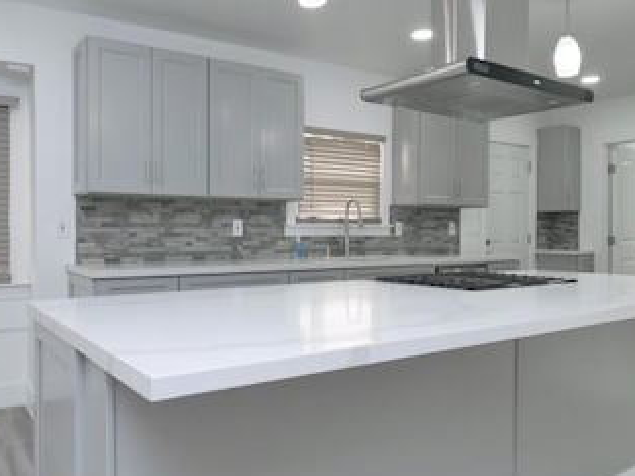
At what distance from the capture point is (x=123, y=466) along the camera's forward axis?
122cm

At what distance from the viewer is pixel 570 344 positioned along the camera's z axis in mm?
2252

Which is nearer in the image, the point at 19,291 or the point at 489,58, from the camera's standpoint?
the point at 489,58

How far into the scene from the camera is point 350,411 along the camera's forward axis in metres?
1.60

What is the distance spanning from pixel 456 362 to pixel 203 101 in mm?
2639

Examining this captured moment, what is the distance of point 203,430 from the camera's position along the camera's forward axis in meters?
1.32

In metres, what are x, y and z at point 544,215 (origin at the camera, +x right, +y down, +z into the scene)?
(2.47, -0.24, 6.54)

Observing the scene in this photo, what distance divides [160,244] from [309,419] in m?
2.80

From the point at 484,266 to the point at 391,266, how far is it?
106cm

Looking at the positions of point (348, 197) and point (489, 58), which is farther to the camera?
point (348, 197)

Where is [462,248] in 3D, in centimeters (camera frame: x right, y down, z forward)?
(141, 10, 581)

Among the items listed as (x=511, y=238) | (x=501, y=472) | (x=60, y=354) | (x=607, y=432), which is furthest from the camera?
(x=511, y=238)

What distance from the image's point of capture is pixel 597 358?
2377mm

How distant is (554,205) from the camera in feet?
20.5

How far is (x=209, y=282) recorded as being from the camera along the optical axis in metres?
3.57

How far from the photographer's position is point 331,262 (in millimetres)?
4078

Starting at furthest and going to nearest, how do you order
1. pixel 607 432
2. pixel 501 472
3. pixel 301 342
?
pixel 607 432 > pixel 501 472 > pixel 301 342

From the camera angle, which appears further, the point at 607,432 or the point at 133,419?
the point at 607,432

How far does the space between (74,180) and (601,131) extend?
16.6 ft

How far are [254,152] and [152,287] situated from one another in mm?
1245

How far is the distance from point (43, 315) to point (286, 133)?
9.25ft

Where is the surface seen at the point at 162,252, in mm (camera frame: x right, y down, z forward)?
(-1092, 100, 4080)

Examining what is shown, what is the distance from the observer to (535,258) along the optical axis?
6.40m
